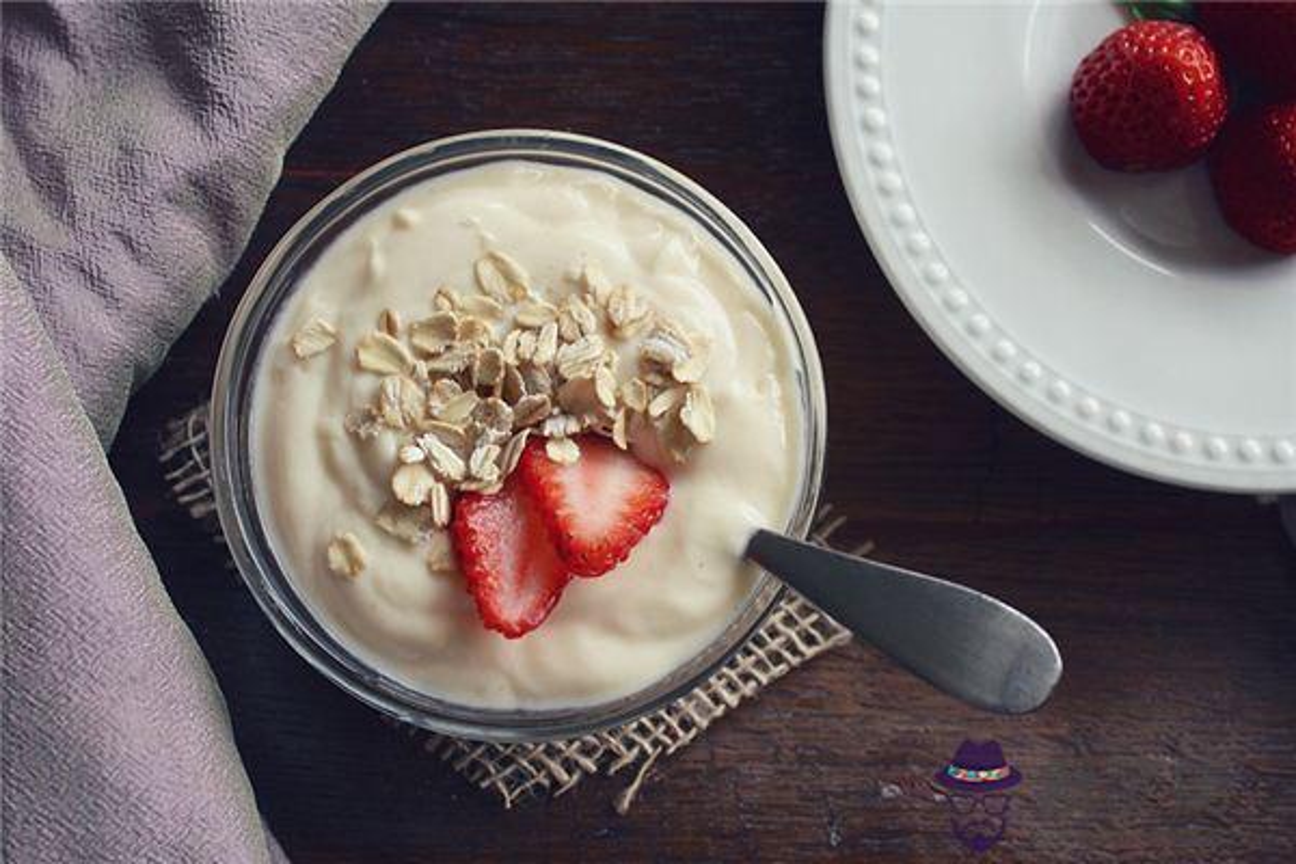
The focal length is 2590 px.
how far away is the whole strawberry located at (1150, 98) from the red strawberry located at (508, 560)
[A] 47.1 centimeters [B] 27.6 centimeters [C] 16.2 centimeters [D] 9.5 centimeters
[C]
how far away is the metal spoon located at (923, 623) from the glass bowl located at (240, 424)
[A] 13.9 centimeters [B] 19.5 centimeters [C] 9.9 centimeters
[A]
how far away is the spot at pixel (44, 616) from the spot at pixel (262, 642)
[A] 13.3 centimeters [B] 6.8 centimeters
[B]
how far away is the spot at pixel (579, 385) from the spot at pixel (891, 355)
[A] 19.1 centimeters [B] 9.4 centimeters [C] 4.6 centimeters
[B]
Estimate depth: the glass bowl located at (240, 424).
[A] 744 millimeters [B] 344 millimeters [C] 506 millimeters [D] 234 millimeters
[C]
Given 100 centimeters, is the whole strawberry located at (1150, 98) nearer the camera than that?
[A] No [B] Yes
[B]
